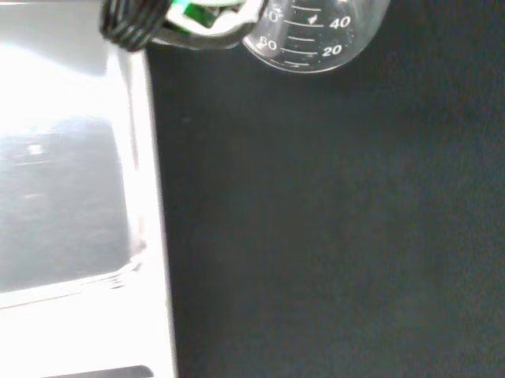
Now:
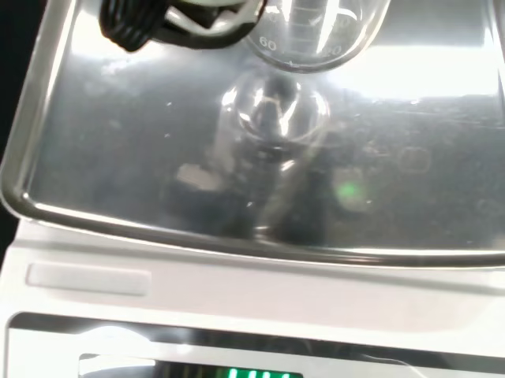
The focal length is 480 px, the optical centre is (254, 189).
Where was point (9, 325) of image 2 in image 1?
out of view
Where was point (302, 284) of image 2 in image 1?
out of view
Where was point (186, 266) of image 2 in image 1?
out of view
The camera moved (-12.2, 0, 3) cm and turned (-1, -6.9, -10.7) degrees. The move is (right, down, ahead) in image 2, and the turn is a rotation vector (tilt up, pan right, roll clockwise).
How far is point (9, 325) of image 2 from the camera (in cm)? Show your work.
Match in image 1: out of view, so can't triangulate
Depth by eye: about 16.2 cm
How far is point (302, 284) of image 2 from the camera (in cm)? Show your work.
Match in image 1: out of view, so can't triangulate
Depth by eye: about 17.3 cm
